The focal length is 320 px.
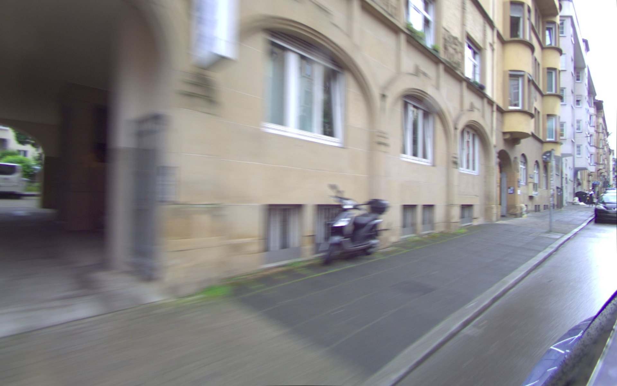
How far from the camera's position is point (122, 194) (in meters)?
4.80

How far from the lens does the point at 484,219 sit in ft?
43.1

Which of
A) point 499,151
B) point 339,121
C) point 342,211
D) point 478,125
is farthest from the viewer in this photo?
point 499,151

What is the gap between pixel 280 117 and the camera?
580 centimetres

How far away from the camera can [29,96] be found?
9.25 metres

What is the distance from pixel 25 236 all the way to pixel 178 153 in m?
5.83

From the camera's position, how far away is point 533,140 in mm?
19389

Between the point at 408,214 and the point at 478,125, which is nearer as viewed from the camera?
the point at 408,214

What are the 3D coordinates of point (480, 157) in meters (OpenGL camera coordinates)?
(7.14, 1.24, -12.90)

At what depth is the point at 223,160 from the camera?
179 inches

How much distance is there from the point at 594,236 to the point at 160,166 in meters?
13.4

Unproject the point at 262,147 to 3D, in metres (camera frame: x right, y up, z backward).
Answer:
(-0.67, 0.64, -5.04)

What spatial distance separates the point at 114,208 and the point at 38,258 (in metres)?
1.65

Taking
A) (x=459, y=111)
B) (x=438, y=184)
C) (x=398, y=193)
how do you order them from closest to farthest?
(x=398, y=193), (x=438, y=184), (x=459, y=111)

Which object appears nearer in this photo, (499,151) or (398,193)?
(398,193)

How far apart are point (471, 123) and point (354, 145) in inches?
256

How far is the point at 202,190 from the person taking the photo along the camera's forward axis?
4152 millimetres

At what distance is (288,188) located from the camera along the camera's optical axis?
17.8ft

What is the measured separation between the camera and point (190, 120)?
13.2ft

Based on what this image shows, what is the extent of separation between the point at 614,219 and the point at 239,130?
63.7 feet

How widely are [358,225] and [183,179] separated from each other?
3390 millimetres

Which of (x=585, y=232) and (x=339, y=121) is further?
(x=585, y=232)

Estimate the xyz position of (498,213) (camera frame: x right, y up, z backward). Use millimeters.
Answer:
(8243, -974, -13511)
